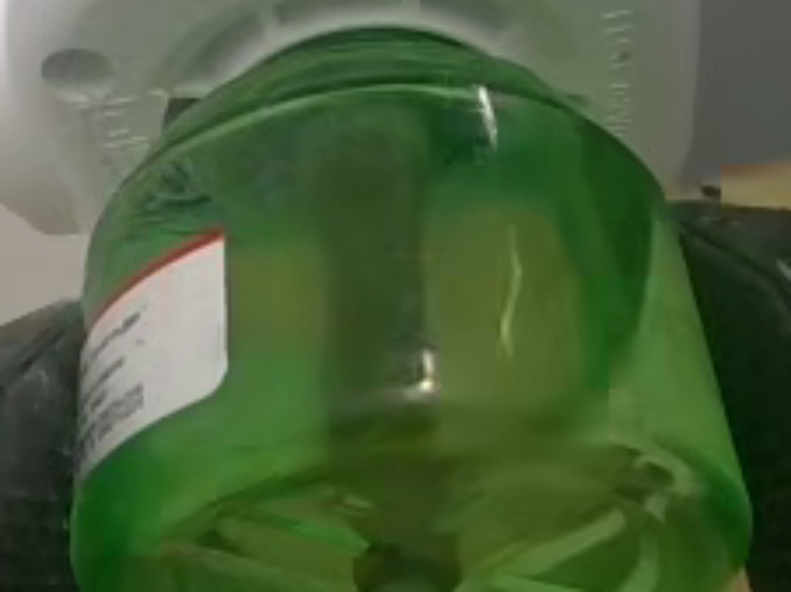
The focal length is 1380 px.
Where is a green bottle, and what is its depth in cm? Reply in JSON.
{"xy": [393, 380], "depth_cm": 6.9}
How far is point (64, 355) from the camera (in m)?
0.087
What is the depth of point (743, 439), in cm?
8.3
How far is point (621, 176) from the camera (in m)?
0.081
